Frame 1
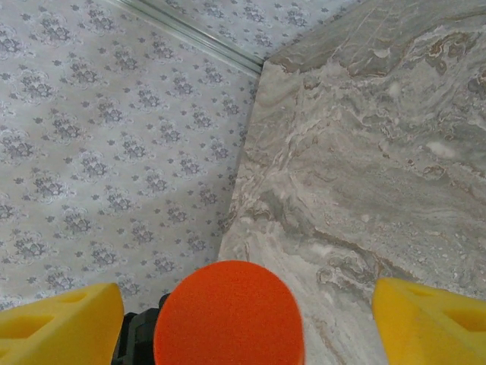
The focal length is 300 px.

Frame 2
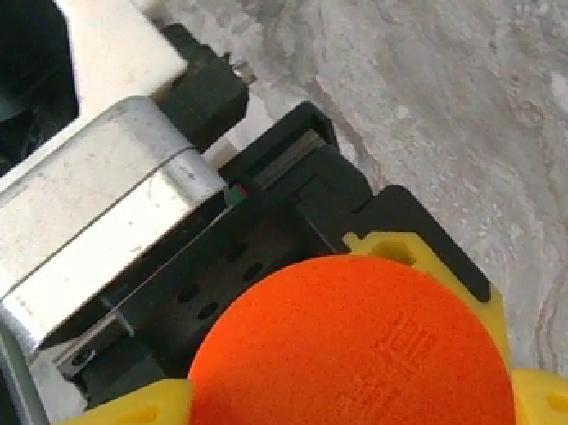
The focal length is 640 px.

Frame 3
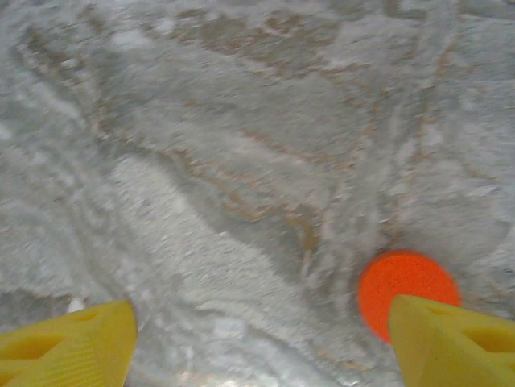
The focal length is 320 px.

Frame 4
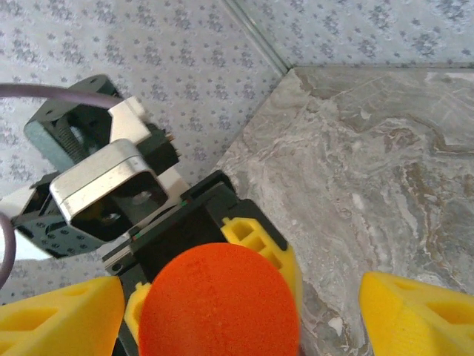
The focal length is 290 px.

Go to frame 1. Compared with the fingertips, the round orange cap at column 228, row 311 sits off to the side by 0.6 cm left.
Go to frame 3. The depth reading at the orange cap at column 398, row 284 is 16.9 cm.
